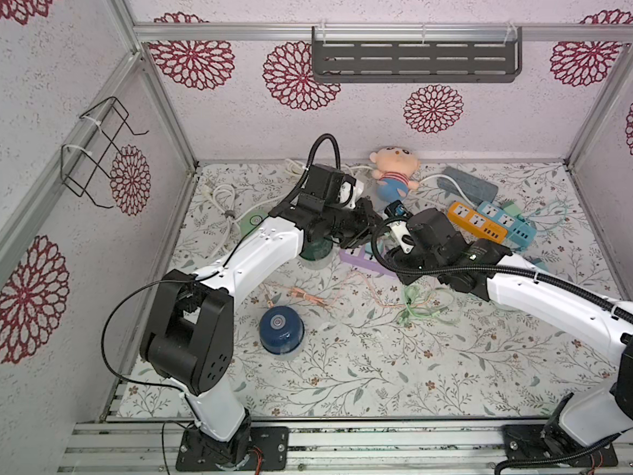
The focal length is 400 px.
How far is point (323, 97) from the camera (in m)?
1.112
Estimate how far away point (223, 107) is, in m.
1.124
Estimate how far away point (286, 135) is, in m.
1.212
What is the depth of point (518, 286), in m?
0.539
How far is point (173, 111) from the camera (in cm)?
111.6
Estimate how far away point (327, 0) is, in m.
0.908
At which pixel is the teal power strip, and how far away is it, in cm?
(521, 232), 104.2 cm
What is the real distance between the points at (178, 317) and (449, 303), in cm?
61.7
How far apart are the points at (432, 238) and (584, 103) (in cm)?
78.7
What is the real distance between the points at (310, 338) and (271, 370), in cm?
10.3
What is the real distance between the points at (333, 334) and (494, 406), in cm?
36.4
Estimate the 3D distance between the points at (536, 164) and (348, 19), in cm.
71.7
